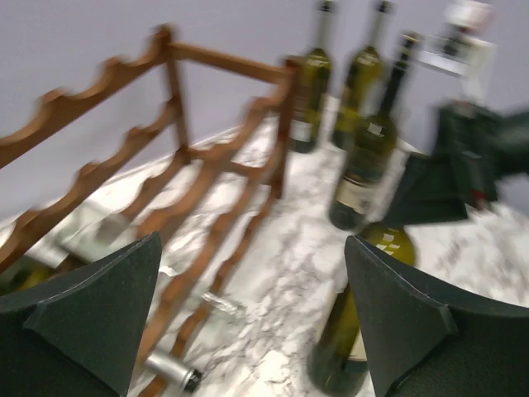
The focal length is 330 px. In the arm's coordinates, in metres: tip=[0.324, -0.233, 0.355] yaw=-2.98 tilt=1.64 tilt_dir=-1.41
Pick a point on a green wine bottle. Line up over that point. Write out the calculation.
Green wine bottle: pixel (336, 360)
Where the gripper would land: below the image
Error right in the image ≈ 0.100 m
Error up in the image ≈ 0.031 m
Image right, in the arm's axes = (cos(yaw), sin(yaw)) = (cos(-2.98), sin(-2.98)) = (-0.987, -0.161)
Image up, in the arm's axes = (-sin(yaw), cos(yaw)) = (0.161, -0.987)
Move = error right × image right + error up × image up = 0.100 × (-0.987, -0.161) + 0.031 × (0.161, -0.987) = (-0.094, -0.047) m
Goal = tip + move = (0.324, -0.233) + (-0.094, -0.047) = (0.230, -0.280) m
Length of the move = √((-0.094)² + (-0.047)²) = 0.105 m
Lined up before the move (within 0.02 m)? 0.105 ≥ 0.02, so no
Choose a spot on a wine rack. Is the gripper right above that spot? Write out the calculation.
Wine rack: pixel (61, 107)
Where the gripper would land: below the image
Error right in the image ≈ -0.215 m
Error up in the image ≈ 0.233 m
Image right, in the arm's axes = (cos(yaw), sin(yaw)) = (cos(-2.98), sin(-2.98)) = (-0.987, -0.161)
Image up, in the arm's axes = (-sin(yaw), cos(yaw)) = (0.161, -0.987)
Move = error right × image right + error up × image up = -0.215 × (-0.987, -0.161) + 0.233 × (0.161, -0.987) = (0.250, -0.195) m
Goal = tip + move = (0.324, -0.233) + (0.250, -0.195) = (0.574, -0.428) m
Length of the move = √(0.250² + (-0.195)²) = 0.317 m
Lined up (within 0.02 m)? 0.317 ≥ 0.02, so no
